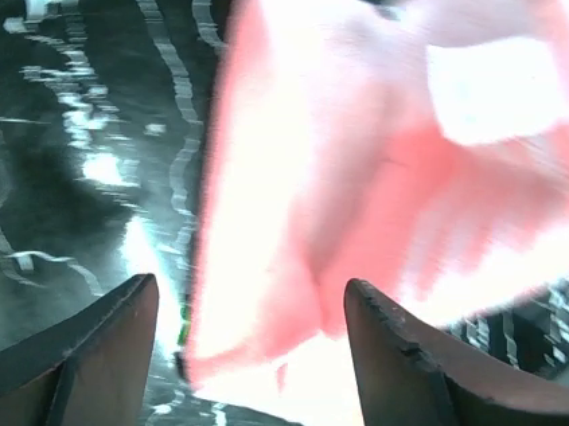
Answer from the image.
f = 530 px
The forward offset of the small label located at 522,100 from the gripper's fingertips along the approach axis is 67 millimetres.
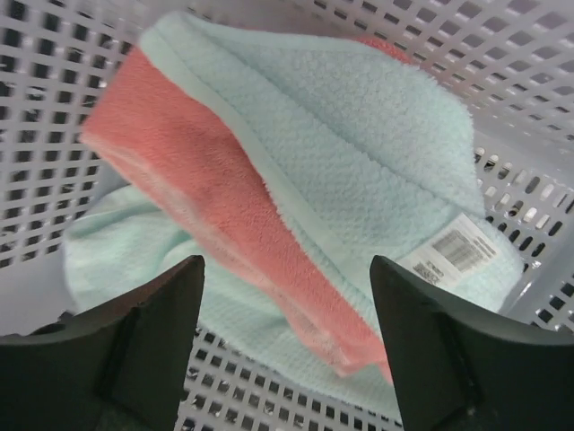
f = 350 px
The forward offset of the barcode label located at 459,250 from the gripper's fingertips along the approach axis is 13 millimetres.
